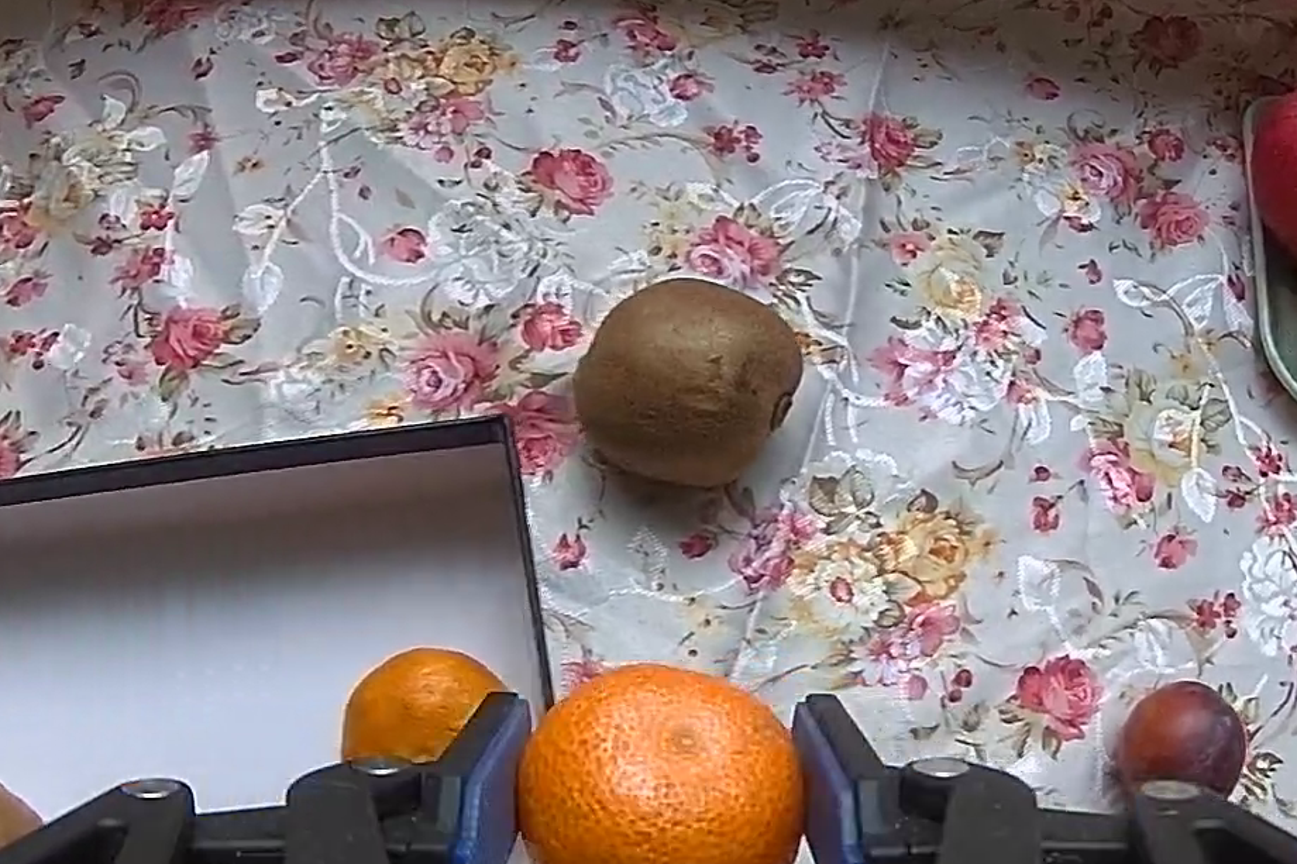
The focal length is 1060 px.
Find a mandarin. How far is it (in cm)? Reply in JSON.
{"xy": [656, 778], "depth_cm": 12.0}
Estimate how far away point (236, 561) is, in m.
0.252
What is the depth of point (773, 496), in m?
0.276
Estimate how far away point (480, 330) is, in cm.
28.6
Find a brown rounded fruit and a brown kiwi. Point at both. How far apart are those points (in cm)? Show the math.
Brown rounded fruit: pixel (1180, 735), depth ≈ 23.2 cm
Brown kiwi: pixel (687, 378), depth ≈ 24.2 cm
Offset across the image ≈ 14.9 cm
Depth offset = 24.2 − 23.2 = 1.0 cm
Straight-line distance = √(offset across the image² + depth offset²) = √(14.9² + 1.0²) = 14.9 cm
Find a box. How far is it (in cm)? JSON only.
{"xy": [68, 633], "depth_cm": 24.1}
